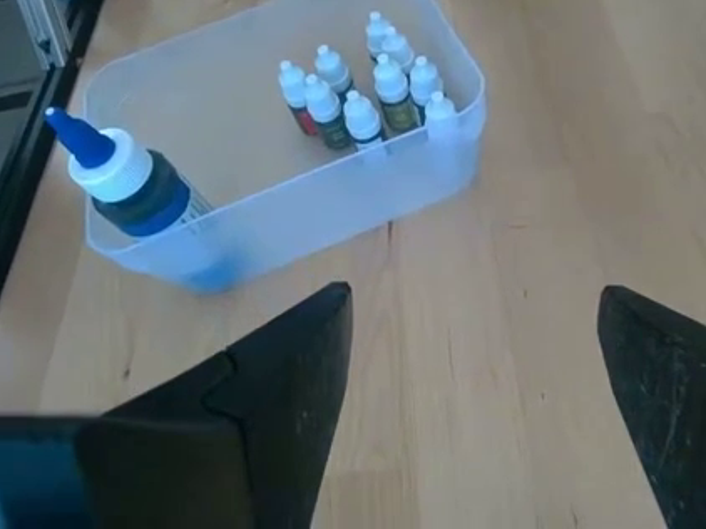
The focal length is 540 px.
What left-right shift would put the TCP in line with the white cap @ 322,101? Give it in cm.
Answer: left 6.7
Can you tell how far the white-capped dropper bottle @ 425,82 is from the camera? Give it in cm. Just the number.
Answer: 27.9
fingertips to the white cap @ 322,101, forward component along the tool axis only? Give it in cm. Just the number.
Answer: 19.9
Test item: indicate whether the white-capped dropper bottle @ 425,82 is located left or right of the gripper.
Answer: left
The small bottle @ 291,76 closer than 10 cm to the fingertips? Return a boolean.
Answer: false
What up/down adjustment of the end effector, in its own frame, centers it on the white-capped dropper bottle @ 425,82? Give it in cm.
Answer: up 2.6
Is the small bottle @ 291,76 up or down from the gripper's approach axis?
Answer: up
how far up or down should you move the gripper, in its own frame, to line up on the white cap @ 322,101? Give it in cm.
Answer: up 1.6
